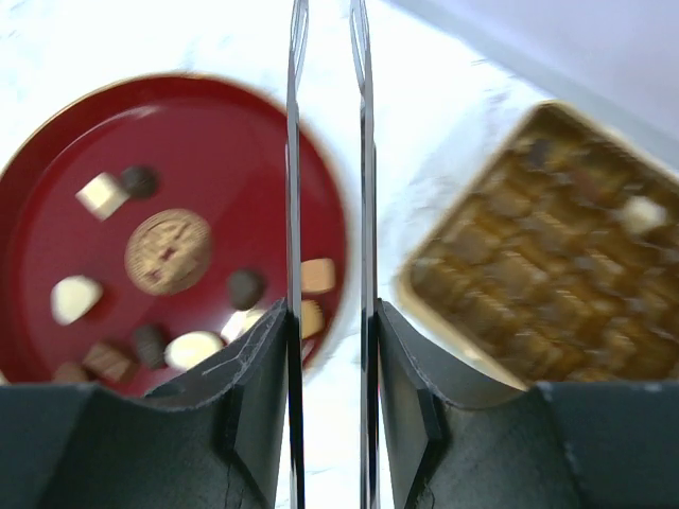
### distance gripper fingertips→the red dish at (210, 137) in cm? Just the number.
27.0

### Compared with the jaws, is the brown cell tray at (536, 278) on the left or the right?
right

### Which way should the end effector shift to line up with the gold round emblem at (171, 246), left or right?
left

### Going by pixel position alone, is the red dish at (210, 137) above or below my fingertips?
above

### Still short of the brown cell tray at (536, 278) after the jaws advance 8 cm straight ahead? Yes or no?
yes

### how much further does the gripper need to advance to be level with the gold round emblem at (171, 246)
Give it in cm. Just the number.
14.8

